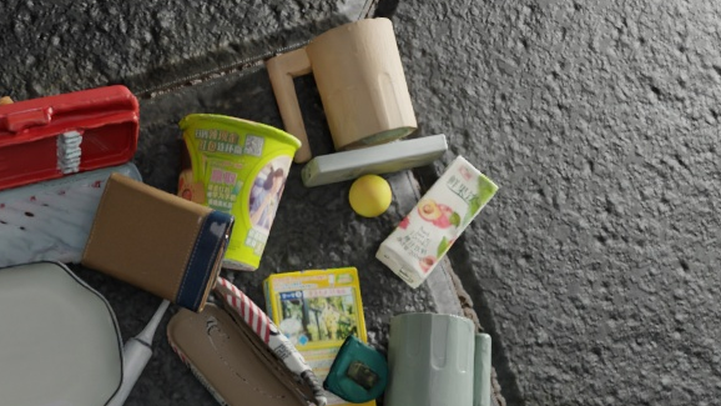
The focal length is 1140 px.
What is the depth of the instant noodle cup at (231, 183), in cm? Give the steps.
Edge pixels: (236, 117), (236, 270)
Real size across the line of sight ≈ 13.8 cm
Apparent size = 270 - 117 = 153 px
Distance = focal length · real size / apparent size = 1140 · 13.8 / 153 = 102.8 cm
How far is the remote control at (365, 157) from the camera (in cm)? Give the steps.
Edge pixels: (301, 176), (448, 145)
Real size across the line of sight ≈ 14.2 cm
Apparent size = √((448 - 301)² + (176 - 145)²) = 150 px
Distance = focal length · real size / apparent size = 1140 · 14.2 / 150 = 107.9 cm
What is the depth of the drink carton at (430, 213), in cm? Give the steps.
Edge pixels: (478, 169), (393, 273)
Real size across the line of sight ≈ 12.9 cm
Apparent size = √((478 - 393)² + (273 - 169)²) = 134 px
Distance = focal length · real size / apparent size = 1140 · 12.9 / 134 = 109.7 cm
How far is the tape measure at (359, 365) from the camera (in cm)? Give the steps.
Edge pixels: (373, 347), (342, 400)
Real size across the line of sight ≈ 5.6 cm
Apparent size = √((373 - 342)² + (400 - 347)²) = 61 px
Distance = focal length · real size / apparent size = 1140 · 5.6 / 61 = 104.7 cm
